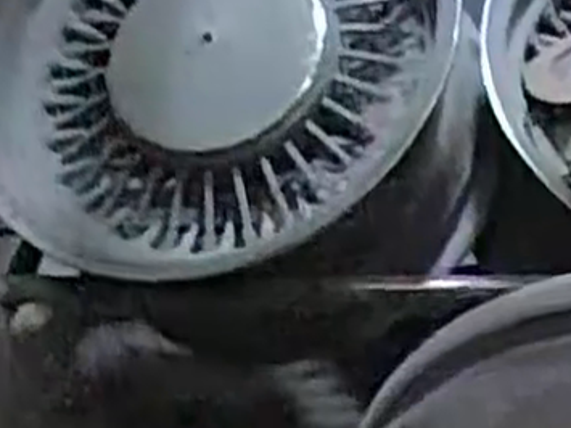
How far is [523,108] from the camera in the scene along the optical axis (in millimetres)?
882

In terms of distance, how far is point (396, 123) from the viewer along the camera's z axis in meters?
0.837

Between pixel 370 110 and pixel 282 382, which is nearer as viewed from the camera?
pixel 370 110

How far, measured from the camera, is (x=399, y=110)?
83.9 centimetres

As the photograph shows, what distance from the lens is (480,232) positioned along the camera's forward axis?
2.976 ft

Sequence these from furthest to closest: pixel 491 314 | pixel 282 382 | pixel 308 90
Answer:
pixel 282 382 > pixel 308 90 > pixel 491 314

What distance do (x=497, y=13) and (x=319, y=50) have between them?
0.151 m

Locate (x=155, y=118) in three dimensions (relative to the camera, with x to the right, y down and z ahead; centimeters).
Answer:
(-9.8, -7.3, 91.5)

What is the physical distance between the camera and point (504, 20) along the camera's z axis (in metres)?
0.888

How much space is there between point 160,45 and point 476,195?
0.260 meters

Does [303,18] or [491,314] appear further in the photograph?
[303,18]

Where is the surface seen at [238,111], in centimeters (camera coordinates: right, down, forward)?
(-3.5, -7.7, 90.7)

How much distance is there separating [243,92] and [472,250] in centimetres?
21.2

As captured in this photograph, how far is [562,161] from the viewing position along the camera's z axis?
0.855 m

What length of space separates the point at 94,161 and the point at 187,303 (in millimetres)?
131

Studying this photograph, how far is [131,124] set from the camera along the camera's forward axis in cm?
91.7

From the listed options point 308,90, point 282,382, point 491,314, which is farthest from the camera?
point 282,382

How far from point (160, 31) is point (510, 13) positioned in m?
0.267

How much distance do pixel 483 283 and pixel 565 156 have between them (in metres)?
0.114

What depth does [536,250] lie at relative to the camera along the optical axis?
3.011 ft

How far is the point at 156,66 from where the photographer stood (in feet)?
2.920

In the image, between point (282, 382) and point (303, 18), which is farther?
point (282, 382)

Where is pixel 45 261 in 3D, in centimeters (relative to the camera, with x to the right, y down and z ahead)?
(-16.3, 3.2, 83.3)
